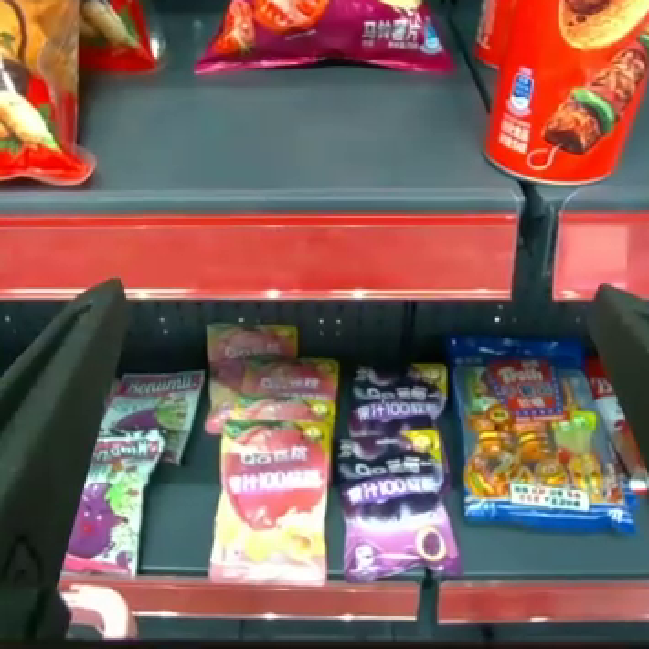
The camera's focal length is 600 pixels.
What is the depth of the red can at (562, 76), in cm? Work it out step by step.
Physical size ≈ 6.1 cm
Endpoints: (502, 64), (642, 94)
Apparent size = √((642 − 502)² + (94 − 64)²) = 143 px
Depth = focal length × physical size ÷ apparent size = 600 × 6.1 ÷ 143 = 25.6 cm
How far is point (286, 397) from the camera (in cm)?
68.9
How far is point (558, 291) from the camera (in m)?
0.277
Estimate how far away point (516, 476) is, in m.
0.593
